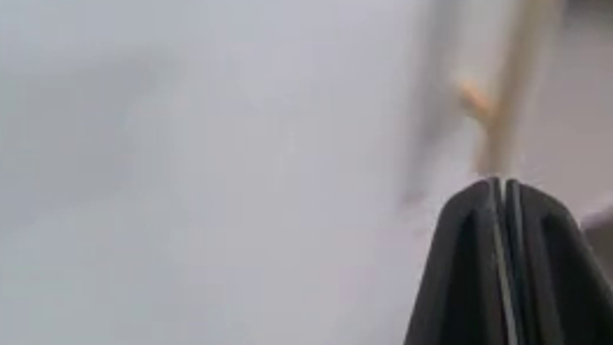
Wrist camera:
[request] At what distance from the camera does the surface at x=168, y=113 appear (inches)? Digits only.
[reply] 10.7
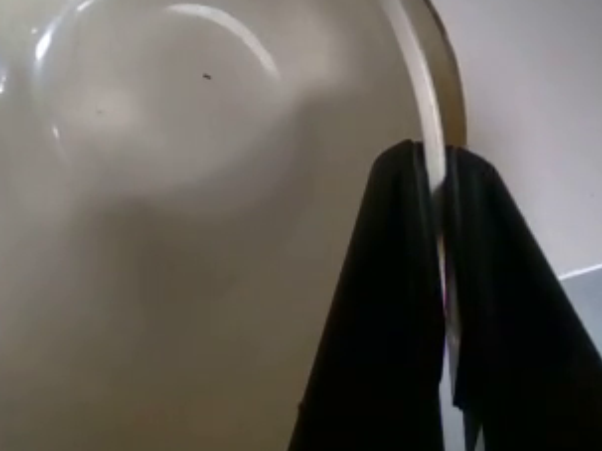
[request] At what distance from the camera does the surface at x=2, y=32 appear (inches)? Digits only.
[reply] 7.1
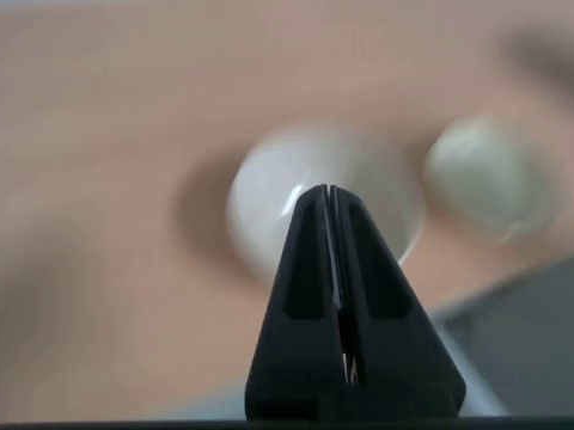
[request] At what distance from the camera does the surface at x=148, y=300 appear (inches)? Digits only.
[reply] 12.8
